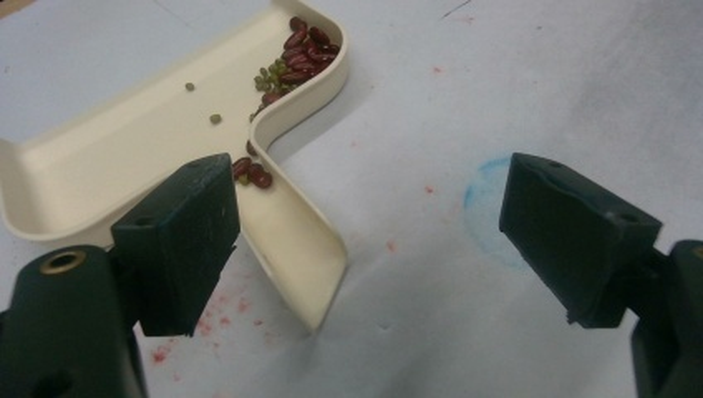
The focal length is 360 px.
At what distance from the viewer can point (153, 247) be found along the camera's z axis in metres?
0.068

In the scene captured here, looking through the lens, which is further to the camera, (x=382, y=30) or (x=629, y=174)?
(x=382, y=30)

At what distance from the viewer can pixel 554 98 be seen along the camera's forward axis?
16.2 cm

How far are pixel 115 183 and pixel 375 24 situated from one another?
0.541ft

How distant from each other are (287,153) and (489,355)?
117 millimetres

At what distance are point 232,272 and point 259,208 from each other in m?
0.030

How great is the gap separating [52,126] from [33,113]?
0.083 feet

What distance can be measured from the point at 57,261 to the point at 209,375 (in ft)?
0.245

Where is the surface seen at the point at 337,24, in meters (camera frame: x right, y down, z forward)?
(-0.007, -0.090, 0.184)

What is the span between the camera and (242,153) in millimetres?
174

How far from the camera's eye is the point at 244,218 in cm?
15.5

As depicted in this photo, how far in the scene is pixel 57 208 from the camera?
0.572 ft

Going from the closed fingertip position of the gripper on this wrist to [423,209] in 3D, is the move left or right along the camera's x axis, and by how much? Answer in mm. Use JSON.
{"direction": "right", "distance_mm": 24}

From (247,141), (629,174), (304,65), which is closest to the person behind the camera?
(629,174)

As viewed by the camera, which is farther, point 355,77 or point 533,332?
point 355,77

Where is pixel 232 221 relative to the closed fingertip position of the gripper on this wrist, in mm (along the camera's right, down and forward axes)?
(-37, 11, -8)

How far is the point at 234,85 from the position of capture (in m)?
0.200

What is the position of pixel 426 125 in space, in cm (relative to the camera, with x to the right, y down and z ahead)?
(3.4, -3.4, 16.5)

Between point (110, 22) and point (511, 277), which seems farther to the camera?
point (110, 22)

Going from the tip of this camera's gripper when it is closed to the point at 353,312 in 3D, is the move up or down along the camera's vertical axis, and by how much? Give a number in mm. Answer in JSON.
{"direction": "down", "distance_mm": 45}

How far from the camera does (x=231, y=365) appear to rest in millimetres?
125

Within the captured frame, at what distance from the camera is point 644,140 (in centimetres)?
14.4

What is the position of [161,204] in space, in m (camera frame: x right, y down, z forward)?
(-0.040, 0.001, 0.075)

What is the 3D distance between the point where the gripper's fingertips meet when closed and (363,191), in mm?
45

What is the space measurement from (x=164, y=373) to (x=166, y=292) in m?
0.078

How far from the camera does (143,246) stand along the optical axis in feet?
0.222

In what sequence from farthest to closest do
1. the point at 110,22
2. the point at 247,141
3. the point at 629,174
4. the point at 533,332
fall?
1. the point at 110,22
2. the point at 247,141
3. the point at 629,174
4. the point at 533,332
